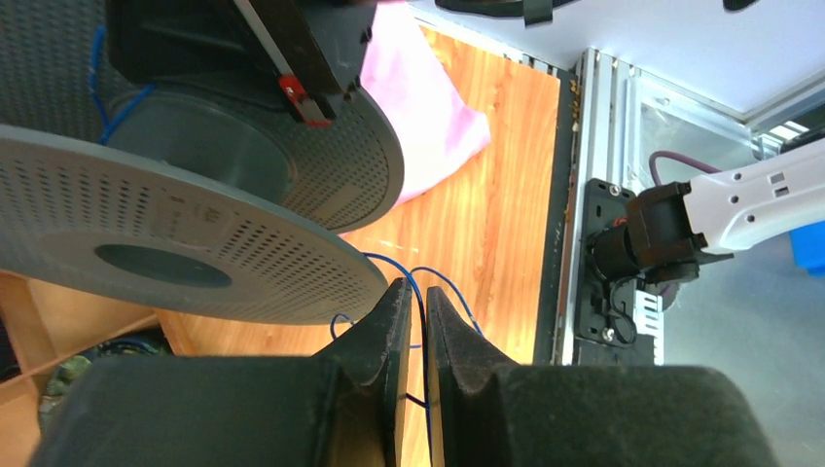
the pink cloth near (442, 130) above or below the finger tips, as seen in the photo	above
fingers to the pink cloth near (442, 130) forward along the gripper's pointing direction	312 millimetres
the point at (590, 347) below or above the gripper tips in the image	below
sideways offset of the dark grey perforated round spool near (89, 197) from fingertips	92 millimetres to the left
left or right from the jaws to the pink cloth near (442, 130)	right
